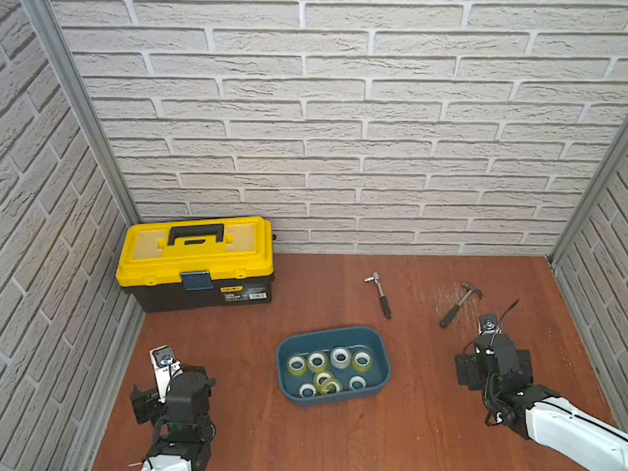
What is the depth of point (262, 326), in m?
1.079
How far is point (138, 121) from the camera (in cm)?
96.2
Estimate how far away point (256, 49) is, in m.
0.842
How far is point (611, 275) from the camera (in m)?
1.035
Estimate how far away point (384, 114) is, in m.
0.947
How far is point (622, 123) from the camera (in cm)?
95.4
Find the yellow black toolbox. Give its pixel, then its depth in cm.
(170, 264), 98.8 cm
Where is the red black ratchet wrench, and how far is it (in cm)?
(385, 306), 111.0 cm
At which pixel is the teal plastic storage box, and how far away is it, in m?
(318, 367), 0.978 m
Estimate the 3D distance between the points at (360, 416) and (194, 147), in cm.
73.2
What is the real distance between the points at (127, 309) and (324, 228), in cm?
58.4
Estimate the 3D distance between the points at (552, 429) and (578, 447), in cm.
4.3
